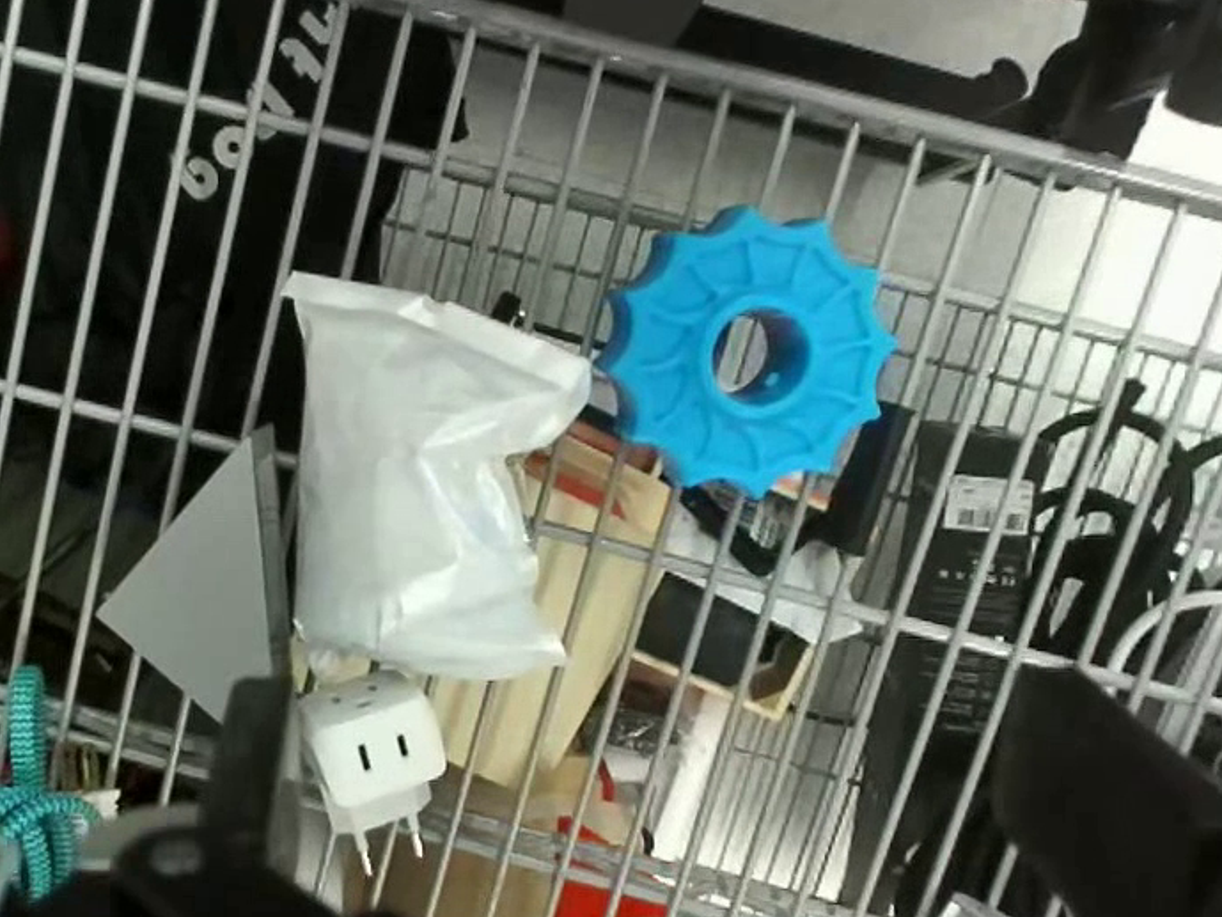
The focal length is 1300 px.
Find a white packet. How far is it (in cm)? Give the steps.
Location: (442, 392)
Opposite edges: (404, 667), (440, 304)
Apparent size = sqrt((440 - 404)**2 + (667 - 304)**2) = 365 px
True size ~ 11.8 cm
Distance from the camera = focal length * true size / apparent size = 1300 * 11.8 / 365 = 42.0 cm
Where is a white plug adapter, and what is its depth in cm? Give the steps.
Location: (371, 721)
Opposite edges: (322, 788), (443, 748)
Apparent size = sqrt((443 - 322)**2 + (788 - 748)**2) = 127 px
True size ~ 4.3 cm
Distance from the camera = focal length * true size / apparent size = 1300 * 4.3 / 127 = 44.0 cm
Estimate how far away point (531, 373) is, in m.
0.393
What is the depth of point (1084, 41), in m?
0.387
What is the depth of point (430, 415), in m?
0.403
